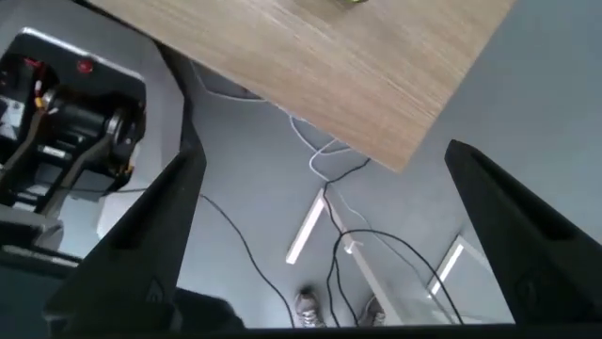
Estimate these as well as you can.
1. Say which is more distant from the camera: the spot at column 471, row 107 or the spot at column 302, row 112.
spot at column 471, row 107
2. Estimate depth: the spot at column 299, row 291. [cm] Leave out the unit.
128.2
3. Taking depth into account, what's the distance between the floor at column 268, row 202 and the spot at column 449, row 114 (cm)? Leave out the unit.
75.2
4. The spot at column 449, row 114 — depth (cm)? Leave out the unit.
114.6
5. Relative to the camera, is the spot at column 532, row 142 nearer than the spot at column 231, row 136?
nope
6. Tell me how far into the scene the spot at column 295, row 191 sits, measured from the camera. [cm] Leave out the unit.
115.4
